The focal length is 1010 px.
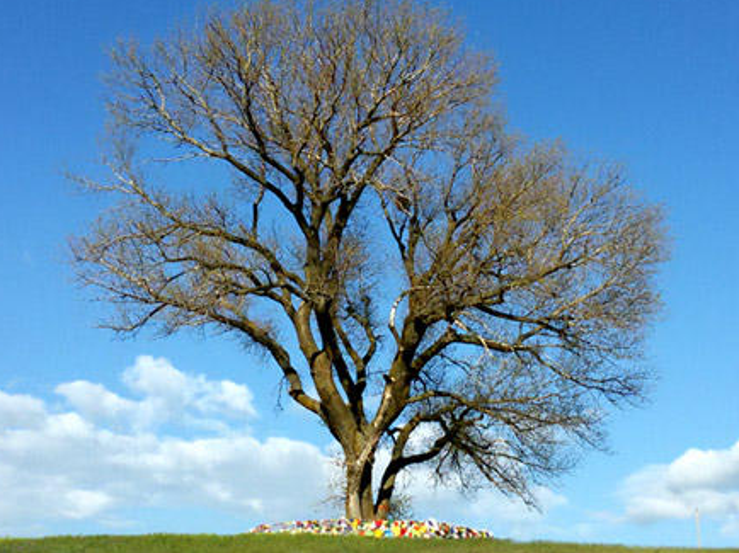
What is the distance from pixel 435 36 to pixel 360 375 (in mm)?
8909

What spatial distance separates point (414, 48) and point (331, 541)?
12.5 meters

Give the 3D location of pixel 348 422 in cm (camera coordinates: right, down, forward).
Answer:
(-52, 359, 2496)

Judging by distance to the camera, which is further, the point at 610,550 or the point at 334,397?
the point at 334,397

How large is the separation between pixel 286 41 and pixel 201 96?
261 centimetres

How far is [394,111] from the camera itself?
83.8 feet

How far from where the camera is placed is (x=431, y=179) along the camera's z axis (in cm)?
2578

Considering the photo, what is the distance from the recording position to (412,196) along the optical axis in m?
25.8

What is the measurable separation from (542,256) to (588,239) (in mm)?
1332

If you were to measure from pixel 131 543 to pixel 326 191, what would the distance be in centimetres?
974

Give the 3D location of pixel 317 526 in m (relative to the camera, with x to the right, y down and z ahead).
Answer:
(-1.19, 5.73, 23.35)

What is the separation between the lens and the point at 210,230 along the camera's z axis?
25702 mm

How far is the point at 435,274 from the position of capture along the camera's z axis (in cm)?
2449

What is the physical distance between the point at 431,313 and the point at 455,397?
2.44 metres

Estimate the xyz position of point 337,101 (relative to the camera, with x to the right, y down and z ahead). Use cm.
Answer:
(-79, -443, 2538)

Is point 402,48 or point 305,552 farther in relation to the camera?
point 402,48

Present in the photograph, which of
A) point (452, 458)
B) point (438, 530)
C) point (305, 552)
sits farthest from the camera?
point (452, 458)

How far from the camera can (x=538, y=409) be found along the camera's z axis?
82.7 ft

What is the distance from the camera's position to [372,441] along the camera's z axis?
2469cm

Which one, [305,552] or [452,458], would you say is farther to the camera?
[452,458]

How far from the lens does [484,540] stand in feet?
70.4

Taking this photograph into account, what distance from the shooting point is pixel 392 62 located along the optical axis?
25473 mm

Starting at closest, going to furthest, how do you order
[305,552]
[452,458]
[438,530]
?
[305,552]
[438,530]
[452,458]
